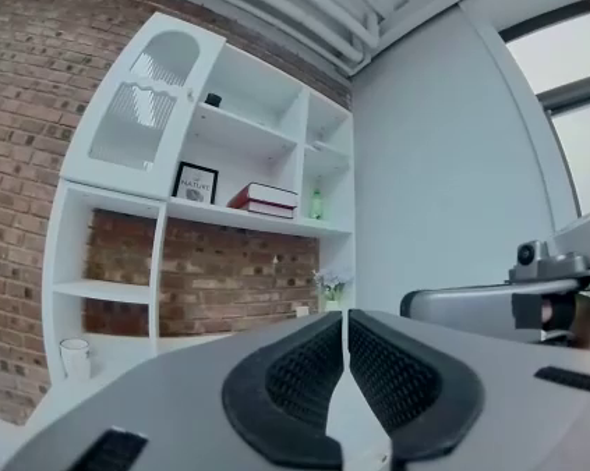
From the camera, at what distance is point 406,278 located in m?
0.948

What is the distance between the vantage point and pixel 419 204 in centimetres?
91.8

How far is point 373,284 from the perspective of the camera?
1.122m

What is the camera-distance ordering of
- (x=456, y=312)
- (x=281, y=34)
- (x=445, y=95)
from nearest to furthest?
1. (x=456, y=312)
2. (x=445, y=95)
3. (x=281, y=34)

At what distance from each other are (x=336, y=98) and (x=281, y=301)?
1463mm

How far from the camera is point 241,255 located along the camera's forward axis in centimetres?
94.3

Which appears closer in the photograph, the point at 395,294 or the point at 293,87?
the point at 293,87

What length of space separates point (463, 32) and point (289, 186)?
1399 millimetres

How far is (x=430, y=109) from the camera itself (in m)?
0.873

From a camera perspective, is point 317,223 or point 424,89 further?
point 424,89

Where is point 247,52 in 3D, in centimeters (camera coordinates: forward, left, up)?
(102.2, 34.5, 107.7)

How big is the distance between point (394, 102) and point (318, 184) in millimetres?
766

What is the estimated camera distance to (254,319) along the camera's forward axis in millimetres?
938

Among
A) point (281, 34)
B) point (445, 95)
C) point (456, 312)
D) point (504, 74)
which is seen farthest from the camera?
point (281, 34)

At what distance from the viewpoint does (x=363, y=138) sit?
4.255 ft

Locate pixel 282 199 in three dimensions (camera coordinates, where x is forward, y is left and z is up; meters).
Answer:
(0.692, 0.043, 0.116)

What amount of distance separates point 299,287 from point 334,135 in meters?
0.826

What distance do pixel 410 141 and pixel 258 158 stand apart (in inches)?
32.27

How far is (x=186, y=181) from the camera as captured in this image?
0.766m

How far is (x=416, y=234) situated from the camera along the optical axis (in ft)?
3.032

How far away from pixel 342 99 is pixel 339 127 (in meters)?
0.639

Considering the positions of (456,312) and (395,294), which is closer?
(456,312)

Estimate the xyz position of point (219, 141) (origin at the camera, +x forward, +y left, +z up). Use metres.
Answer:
(0.807, 0.315, 0.368)
